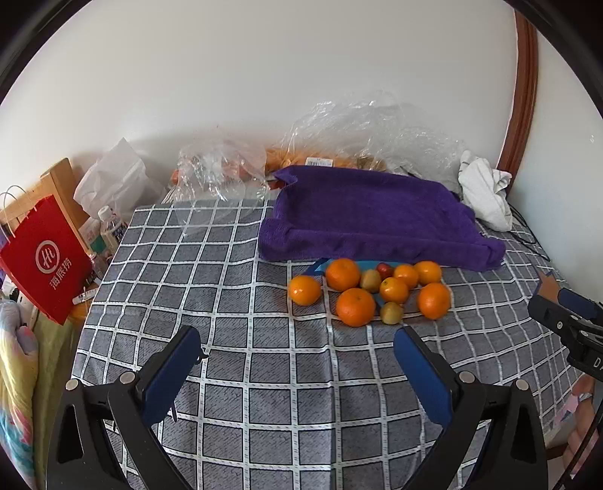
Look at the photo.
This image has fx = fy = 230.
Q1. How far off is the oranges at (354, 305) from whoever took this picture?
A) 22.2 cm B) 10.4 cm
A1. A)

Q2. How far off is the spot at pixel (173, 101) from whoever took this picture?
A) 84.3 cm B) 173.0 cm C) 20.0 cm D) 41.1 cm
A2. D)

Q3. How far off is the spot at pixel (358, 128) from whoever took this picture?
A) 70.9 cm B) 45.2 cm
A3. B)

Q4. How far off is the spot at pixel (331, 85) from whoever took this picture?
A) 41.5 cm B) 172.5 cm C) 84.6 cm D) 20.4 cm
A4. A)

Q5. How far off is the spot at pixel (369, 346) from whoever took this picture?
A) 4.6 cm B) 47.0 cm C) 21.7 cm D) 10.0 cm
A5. C)

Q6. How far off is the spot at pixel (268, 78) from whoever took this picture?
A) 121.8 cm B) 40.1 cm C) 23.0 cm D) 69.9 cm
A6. B)

